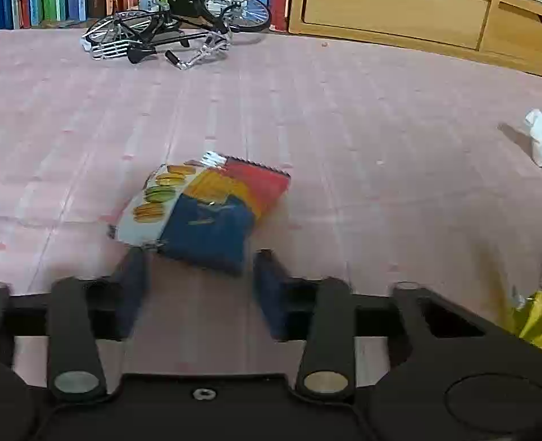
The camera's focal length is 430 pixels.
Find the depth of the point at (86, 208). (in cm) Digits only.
18.9
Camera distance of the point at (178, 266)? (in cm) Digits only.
17.3
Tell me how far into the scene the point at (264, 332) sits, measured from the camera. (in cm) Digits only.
15.8
